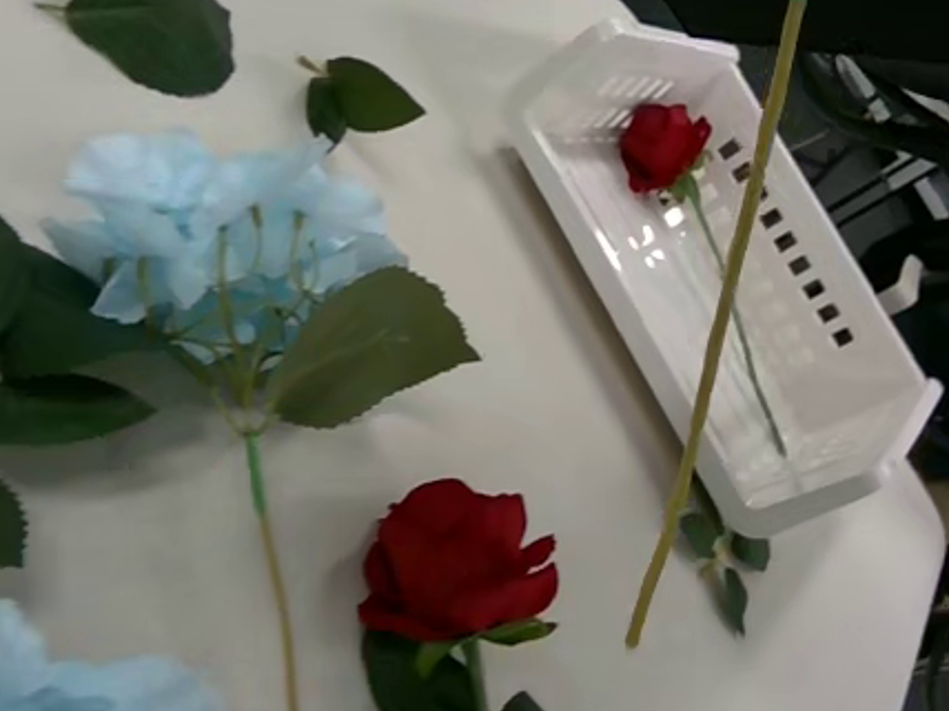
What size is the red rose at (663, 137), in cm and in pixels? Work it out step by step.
Physical size: about 8.6 cm
Opposite edges: (632, 189), (684, 104)
Apparent size = sqrt((684 - 632)^2 + (189 - 104)^2) = 100 px
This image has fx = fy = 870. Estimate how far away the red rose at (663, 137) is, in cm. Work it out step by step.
Depth = focal length * physical size / apparent size = 870 * 8.6 / 100 = 74.8 cm
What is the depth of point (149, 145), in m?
0.299
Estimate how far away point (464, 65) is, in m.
0.680
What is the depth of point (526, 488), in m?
0.494
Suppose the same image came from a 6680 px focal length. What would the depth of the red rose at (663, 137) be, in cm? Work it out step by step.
Depth = focal length * physical size / apparent size = 6680 * 8.6 / 100 = 574.5 cm
